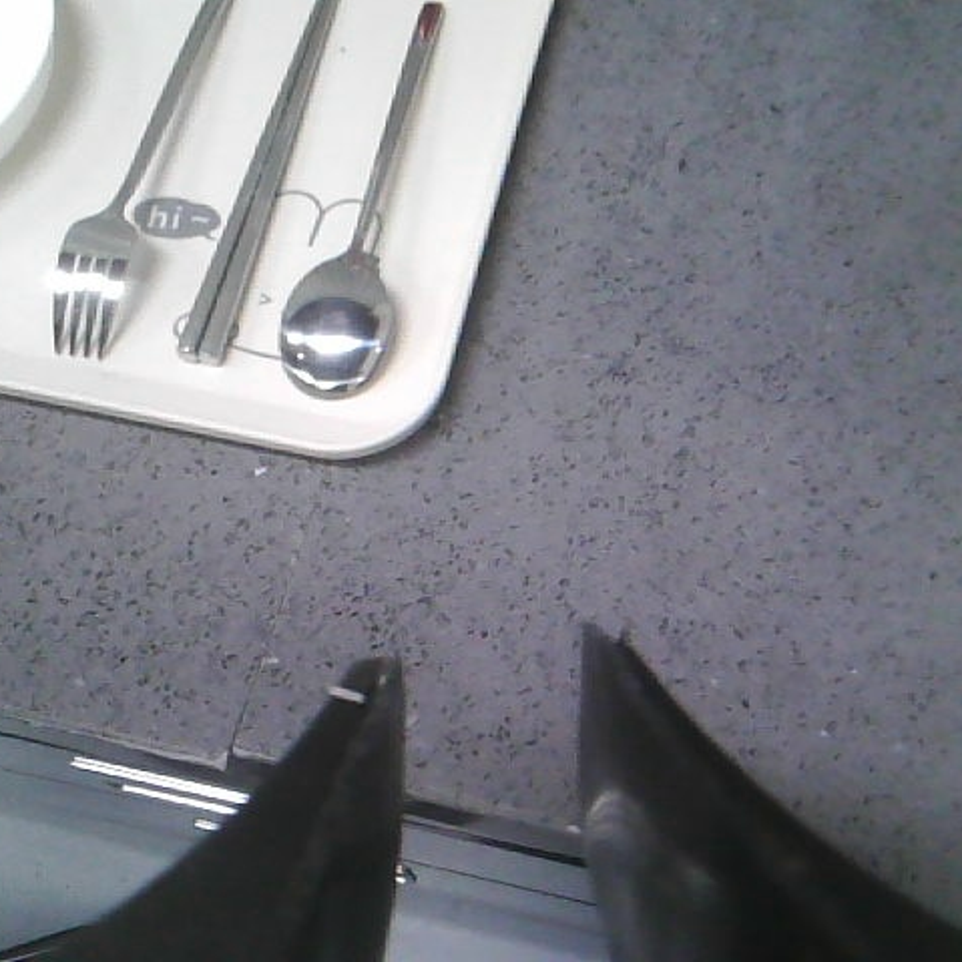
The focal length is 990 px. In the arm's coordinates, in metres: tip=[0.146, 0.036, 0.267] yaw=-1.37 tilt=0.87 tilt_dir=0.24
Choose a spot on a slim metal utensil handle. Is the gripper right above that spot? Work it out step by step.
Slim metal utensil handle: at (129, 183)
Spot straight below the gripper: (534, 882)
Offset right in the image ~ -0.133 m
Offset up in the image ~ 0.229 m
Image right, in the arm's axes = (cos(yaw), sin(yaw)) = (cos(-1.37), sin(-1.37)) = (0.199, -0.980)
Image up, in the arm's axes = (-sin(yaw), cos(yaw)) = (0.980, 0.199)
Move = offset right * image right + offset up * image up = -0.133 * (0.199, -0.980) + 0.229 * (0.980, 0.199) = (0.198, 0.176) m
New position = tip + move = (0.146, 0.036) + (0.198, 0.176) = (0.344, 0.212) m
Distance to move = sqrt(0.198**2 + 0.176**2) = 0.265 m
Lined up (within 0.02 m)? 0.265 >= 0.02, so no
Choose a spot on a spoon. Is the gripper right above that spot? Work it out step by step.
Spoon: at (338, 314)
Spot straight below the gripper: (534, 882)
Offset right in the image ~ -0.058 m
Offset up in the image ~ 0.175 m
Image right, in the arm's axes = (cos(yaw), sin(yaw)) = (cos(-1.37), sin(-1.37)) = (0.199, -0.980)
Image up, in the arm's axes = (-sin(yaw), cos(yaw)) = (0.980, 0.199)
Move = offset right * image right + offset up * image up = -0.058 * (0.199, -0.980) + 0.175 * (0.980, 0.199) = (0.160, 0.092) m
New position = tip + move = (0.146, 0.036) + (0.160, 0.092) = (0.306, 0.128) m
Distance to move = sqrt(0.160**2 + 0.092**2) = 0.185 m
Lined up (within 0.02 m)? 0.185 >= 0.02, so no
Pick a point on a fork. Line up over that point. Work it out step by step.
Fork: at (97, 244)
Spot straight below the gripper: (534, 882)
Offset right in the image ~ -0.137 m
Offset up in the image ~ 0.197 m
Image right, in the arm's axes = (cos(yaw), sin(yaw)) = (cos(-1.37), sin(-1.37)) = (0.199, -0.980)
Image up, in the arm's axes = (-sin(yaw), cos(yaw)) = (0.980, 0.199)
Move = offset right * image right + offset up * image up = -0.137 * (0.199, -0.980) + 0.197 * (0.980, 0.199) = (0.166, 0.173) m
New position = tip + move = (0.146, 0.036) + (0.166, 0.173) = (0.312, 0.209) m
Distance to move = sqrt(0.166**2 + 0.173**2) = 0.240 m
Already lined up (within 0.02 m)? 0.240 >= 0.02, so no
